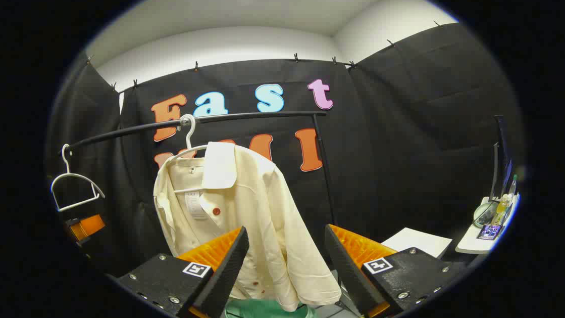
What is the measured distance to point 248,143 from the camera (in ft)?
3.442

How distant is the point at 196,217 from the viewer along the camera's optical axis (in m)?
0.358

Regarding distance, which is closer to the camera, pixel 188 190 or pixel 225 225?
pixel 225 225

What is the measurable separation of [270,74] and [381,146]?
3.777 ft

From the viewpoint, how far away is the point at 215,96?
1006 millimetres

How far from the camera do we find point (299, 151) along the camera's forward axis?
1131 millimetres

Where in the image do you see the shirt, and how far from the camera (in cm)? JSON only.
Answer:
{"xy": [241, 212], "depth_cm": 30.9}

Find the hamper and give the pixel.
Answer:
[268, 316]

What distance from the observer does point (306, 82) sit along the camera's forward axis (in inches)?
45.85

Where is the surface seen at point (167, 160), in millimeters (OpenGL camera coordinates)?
(-311, -7, -357)

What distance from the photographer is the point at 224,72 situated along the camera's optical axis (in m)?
1.025

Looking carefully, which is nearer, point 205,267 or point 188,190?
point 205,267

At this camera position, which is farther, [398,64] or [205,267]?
[398,64]

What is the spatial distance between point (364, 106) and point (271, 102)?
86.5 centimetres

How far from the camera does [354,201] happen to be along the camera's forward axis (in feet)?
4.044

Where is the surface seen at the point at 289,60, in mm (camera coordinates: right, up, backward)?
(61, 962, -1148)

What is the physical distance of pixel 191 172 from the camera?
1.212ft

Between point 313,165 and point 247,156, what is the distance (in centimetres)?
89.4

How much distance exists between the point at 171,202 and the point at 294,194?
880mm
